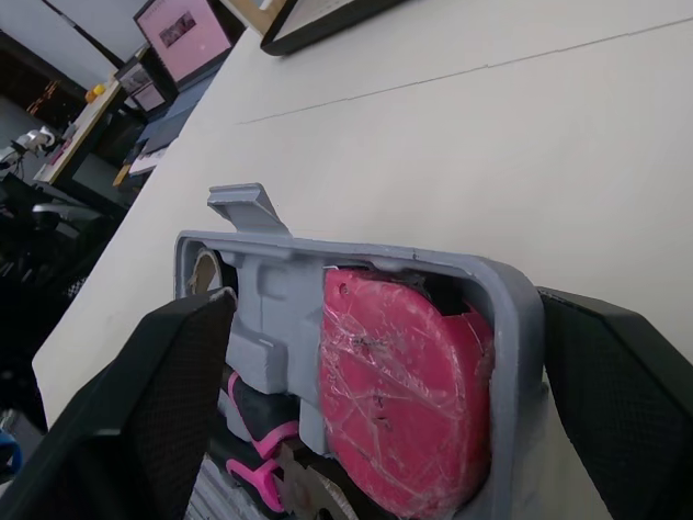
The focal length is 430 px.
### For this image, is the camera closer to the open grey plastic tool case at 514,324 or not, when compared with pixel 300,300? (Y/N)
Y.

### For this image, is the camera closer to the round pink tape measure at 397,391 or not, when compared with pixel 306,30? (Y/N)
Y.

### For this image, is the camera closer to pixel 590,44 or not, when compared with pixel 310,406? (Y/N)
N.

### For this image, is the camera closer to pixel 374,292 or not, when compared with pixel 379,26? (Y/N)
Y.

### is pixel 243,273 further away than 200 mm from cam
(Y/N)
N.

